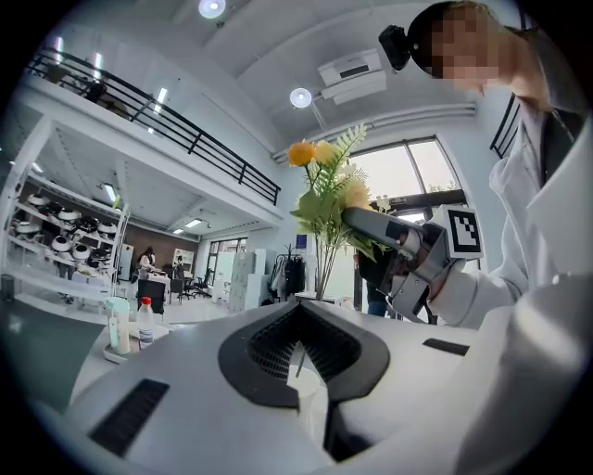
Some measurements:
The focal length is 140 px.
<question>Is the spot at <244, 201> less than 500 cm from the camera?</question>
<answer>yep</answer>
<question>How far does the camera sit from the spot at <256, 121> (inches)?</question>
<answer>roughly 143.6 in</answer>
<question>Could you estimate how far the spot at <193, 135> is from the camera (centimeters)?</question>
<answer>roughly 211.6 cm</answer>
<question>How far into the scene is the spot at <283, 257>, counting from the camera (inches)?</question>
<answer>roughly 128.7 in</answer>
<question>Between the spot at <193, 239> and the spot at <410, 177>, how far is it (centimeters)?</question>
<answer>roughly 870.1 cm</answer>
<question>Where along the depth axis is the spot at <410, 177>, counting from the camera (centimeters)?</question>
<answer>roughly 270.6 cm</answer>
